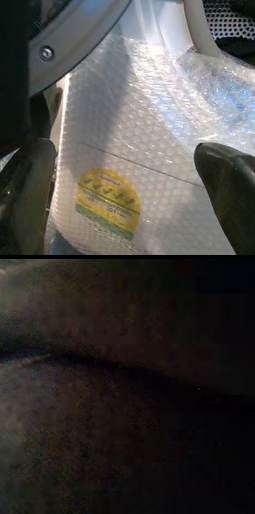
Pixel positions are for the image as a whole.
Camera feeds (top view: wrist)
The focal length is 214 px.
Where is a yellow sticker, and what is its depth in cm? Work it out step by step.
Pixel: (108, 200)
Opposite edges: (78, 182), (140, 216)
Apparent size = sqrt((140 - 78)^2 + (216 - 182)^2) = 71 px
Actual size ≈ 8.2 cm
Depth = focal length * actual size / apparent size = 214 * 8.2 / 71 = 24.7 cm
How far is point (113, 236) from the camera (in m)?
0.26
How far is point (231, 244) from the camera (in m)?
0.08
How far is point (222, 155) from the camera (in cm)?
8.1
